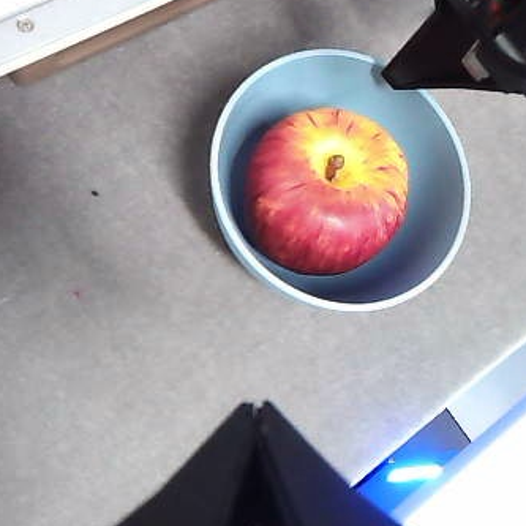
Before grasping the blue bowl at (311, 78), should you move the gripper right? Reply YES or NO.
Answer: YES
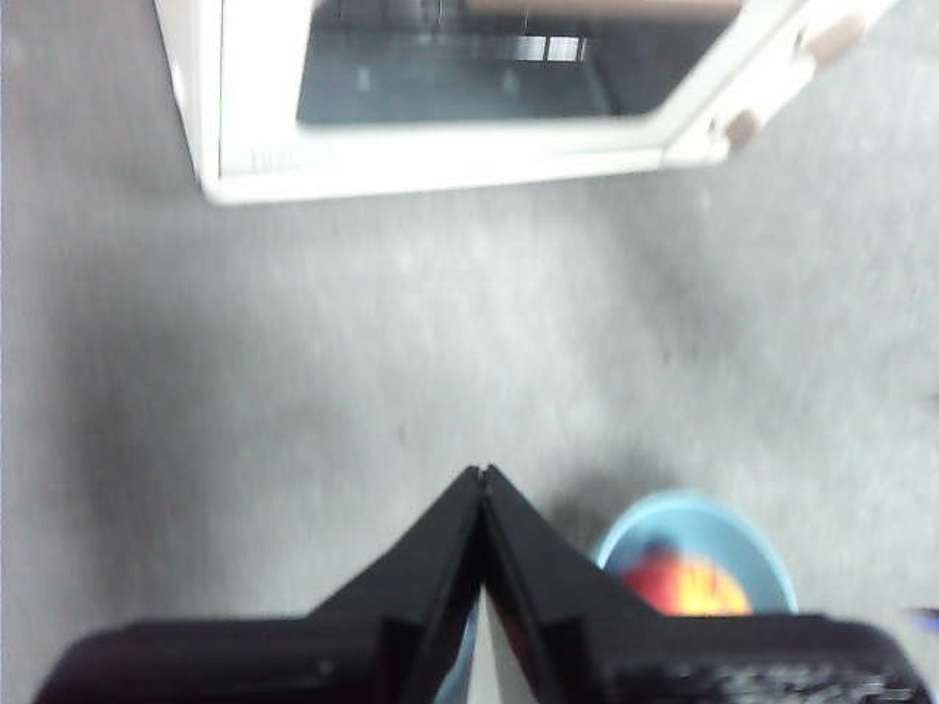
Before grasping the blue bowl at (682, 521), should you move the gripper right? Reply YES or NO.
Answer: YES
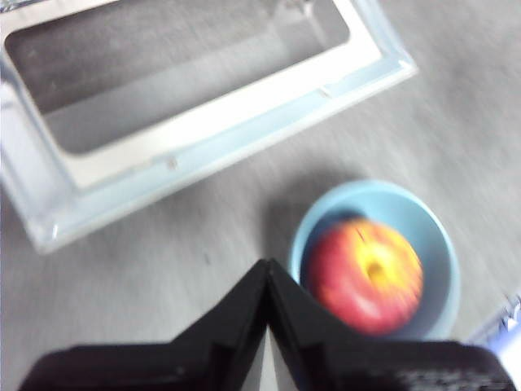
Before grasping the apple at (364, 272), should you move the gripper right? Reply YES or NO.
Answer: YES
